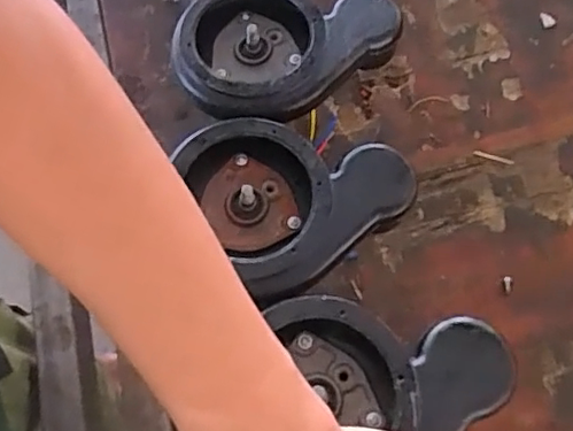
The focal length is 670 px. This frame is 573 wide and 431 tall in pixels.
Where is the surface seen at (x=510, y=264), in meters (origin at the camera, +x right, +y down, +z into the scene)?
(0.198, 0.041, 0.613)

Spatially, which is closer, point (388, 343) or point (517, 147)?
point (388, 343)

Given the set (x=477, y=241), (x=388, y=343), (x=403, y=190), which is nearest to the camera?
(x=388, y=343)

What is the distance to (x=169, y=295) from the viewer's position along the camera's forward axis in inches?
10.21

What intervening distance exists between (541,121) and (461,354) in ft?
1.15

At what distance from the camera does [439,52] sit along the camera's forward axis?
0.69 m

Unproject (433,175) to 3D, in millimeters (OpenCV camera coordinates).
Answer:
(141, -41, 647)

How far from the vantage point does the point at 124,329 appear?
10.38 inches

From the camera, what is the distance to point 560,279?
611 mm

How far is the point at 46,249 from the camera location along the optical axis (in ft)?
0.83

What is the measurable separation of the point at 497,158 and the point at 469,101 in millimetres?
67

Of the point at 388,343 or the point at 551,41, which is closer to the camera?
the point at 388,343

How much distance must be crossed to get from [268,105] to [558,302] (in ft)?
1.07

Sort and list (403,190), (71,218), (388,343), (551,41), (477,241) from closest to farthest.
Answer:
(71,218) → (388,343) → (403,190) → (477,241) → (551,41)

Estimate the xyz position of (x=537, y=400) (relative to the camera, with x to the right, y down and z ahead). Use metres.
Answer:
(0.202, 0.145, 0.574)

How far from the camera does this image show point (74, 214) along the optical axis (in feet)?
0.80

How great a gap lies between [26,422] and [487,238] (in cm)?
42.5

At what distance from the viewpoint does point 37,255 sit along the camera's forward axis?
25.4cm

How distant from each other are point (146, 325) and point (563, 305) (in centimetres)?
45.2

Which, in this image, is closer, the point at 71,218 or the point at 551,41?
the point at 71,218

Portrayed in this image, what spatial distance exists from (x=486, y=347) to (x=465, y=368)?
0.68 inches

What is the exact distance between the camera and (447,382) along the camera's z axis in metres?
0.39

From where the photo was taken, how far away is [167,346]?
26.4 centimetres
